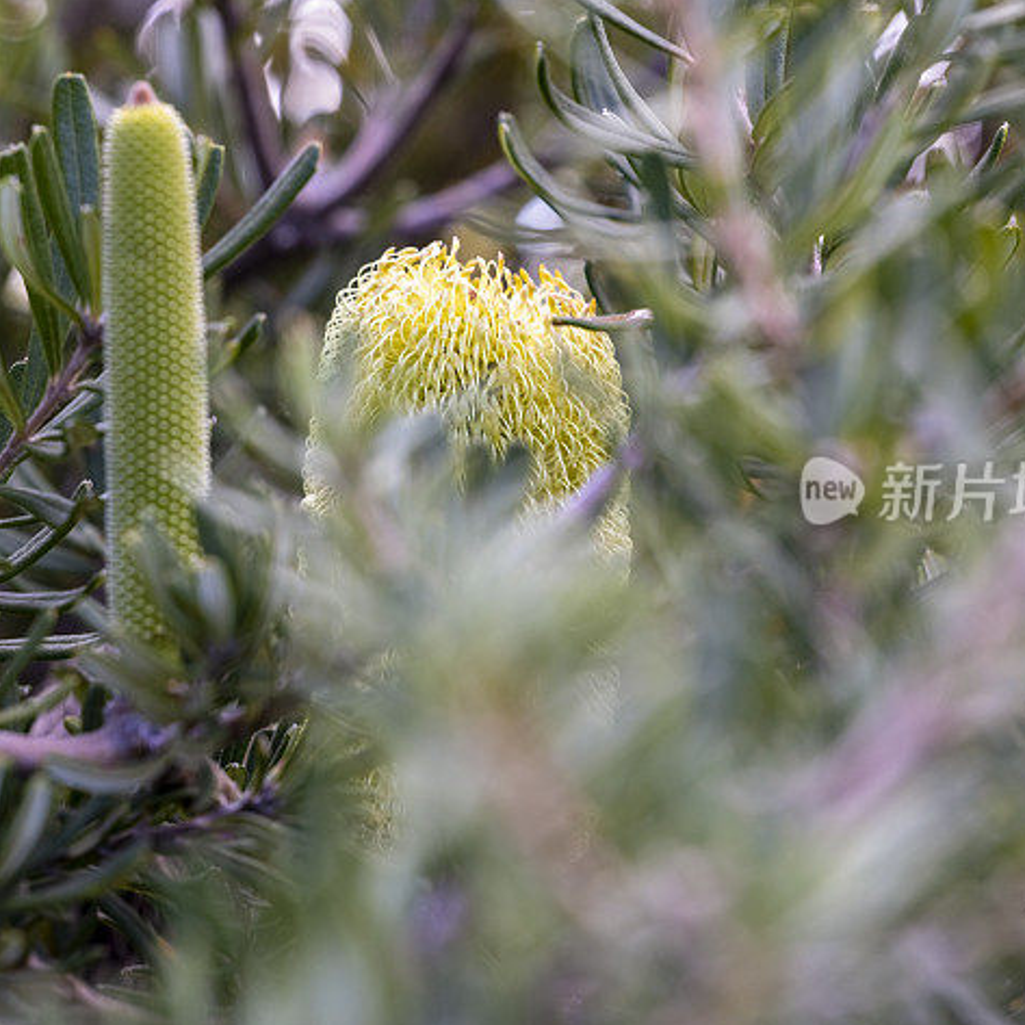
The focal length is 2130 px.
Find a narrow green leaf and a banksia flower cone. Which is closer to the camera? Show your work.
Narrow green leaf: at (76, 139), depth ≈ 53.7 cm
Banksia flower cone: at (150, 347), depth ≈ 46.9 cm
Comparison: 46.9 < 53.7
Closer: banksia flower cone
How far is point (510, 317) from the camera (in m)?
0.573
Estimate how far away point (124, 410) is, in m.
0.470
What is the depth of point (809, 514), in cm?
42.3
